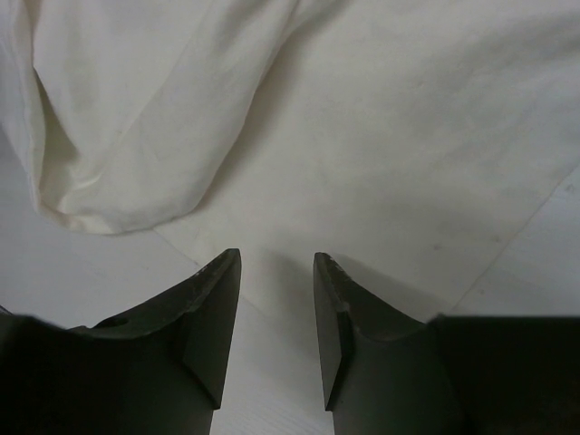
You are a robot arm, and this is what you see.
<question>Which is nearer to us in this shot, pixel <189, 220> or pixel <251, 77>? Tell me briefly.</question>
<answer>It's pixel <251, 77>.</answer>
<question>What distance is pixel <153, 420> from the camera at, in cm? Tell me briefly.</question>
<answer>About 6.6 cm from the camera.</answer>
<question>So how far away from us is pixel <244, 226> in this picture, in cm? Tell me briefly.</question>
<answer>Roughly 18.8 cm from the viewpoint.</answer>
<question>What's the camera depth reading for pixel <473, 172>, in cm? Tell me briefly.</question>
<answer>I'd say 13.5 cm.</answer>
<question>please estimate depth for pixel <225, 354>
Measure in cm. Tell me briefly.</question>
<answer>It's roughly 12.2 cm from the lens.</answer>
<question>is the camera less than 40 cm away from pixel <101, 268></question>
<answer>Yes</answer>
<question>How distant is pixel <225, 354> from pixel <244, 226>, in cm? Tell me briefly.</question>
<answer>Just about 7.9 cm.</answer>
